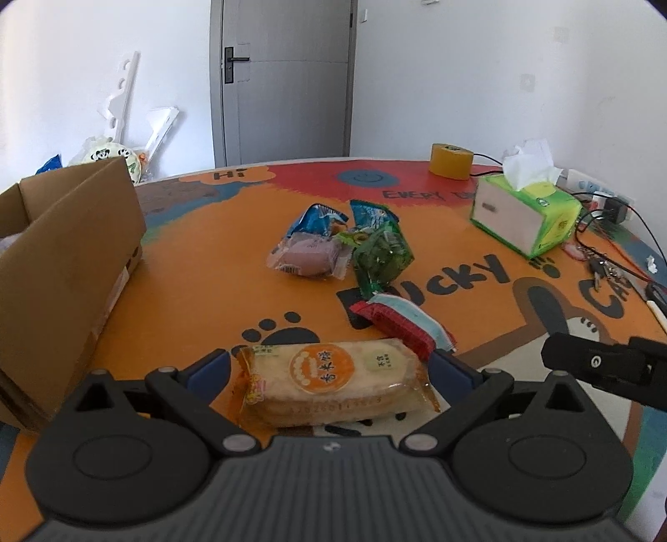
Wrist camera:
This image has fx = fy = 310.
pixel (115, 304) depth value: 19.7 cm
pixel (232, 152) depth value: 164.8 cm
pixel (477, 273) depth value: 24.7 cm
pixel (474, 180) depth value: 48.2 cm
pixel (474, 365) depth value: 16.8 cm
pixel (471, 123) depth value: 84.5 cm
